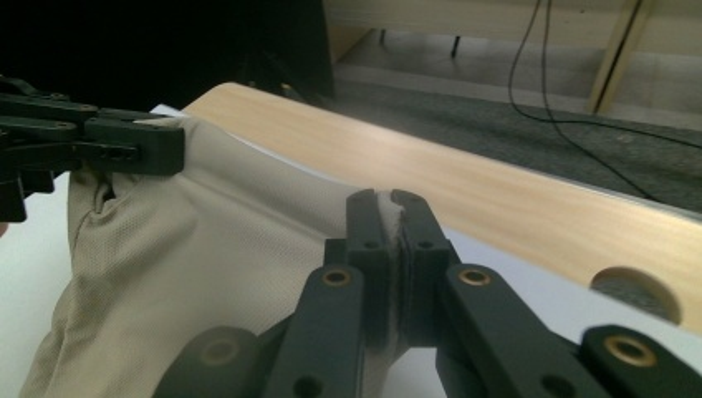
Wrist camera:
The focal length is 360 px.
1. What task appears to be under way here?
handling or folding fabric
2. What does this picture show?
Two dark grippers hold a piece of beige fabric over a wooden table with a white surface on it, with cables and a grey carpet in the background.
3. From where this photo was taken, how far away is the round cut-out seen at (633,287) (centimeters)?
Seen from the camera, the round cut-out seen at (633,287) lies at a depth of 24.2 cm.
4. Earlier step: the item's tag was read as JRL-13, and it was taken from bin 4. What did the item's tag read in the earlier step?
The item's tag read JRL-13.
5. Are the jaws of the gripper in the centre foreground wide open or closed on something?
closed on something
